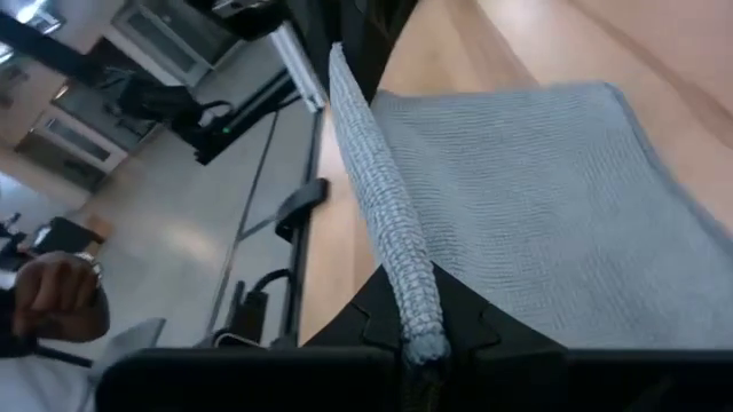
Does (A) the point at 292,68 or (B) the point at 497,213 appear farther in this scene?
(A) the point at 292,68

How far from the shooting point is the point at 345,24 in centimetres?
16.3

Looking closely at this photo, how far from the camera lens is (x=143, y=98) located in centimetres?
53.1

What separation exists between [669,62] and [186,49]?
4599mm

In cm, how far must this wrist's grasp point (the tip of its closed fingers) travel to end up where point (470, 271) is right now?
5.7

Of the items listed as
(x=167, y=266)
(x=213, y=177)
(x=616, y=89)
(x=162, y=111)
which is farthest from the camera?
(x=213, y=177)

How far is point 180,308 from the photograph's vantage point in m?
2.221

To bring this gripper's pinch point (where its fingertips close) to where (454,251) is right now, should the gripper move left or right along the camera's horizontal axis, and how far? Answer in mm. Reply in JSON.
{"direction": "right", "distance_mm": 26}

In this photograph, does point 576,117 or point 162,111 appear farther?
point 162,111

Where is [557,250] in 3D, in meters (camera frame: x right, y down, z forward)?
(0.076, 0.017, 0.148)

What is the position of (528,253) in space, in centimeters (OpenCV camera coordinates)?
(6.6, 1.9, 15.3)

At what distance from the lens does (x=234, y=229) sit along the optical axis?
2.343m

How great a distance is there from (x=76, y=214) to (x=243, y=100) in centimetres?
465.1

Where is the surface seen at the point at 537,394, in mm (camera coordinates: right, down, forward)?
(19, 21, 40)

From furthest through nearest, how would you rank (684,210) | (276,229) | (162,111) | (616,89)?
(162,111), (276,229), (616,89), (684,210)

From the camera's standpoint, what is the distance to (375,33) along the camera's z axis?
16.9 centimetres

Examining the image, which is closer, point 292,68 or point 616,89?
point 616,89

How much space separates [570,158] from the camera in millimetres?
169

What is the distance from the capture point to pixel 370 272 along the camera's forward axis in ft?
0.718

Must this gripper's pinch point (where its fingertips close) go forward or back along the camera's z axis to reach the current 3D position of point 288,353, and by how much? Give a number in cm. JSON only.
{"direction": "back", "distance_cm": 7.4}

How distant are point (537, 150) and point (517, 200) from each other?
0.099 feet

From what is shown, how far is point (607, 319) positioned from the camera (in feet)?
0.413

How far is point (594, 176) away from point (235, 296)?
0.205 metres

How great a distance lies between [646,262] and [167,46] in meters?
4.649

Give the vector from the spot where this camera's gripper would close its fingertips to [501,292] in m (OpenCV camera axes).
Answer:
(0.042, 0.015, 0.038)

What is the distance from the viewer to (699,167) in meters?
0.137

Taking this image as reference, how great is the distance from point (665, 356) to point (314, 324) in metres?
0.209
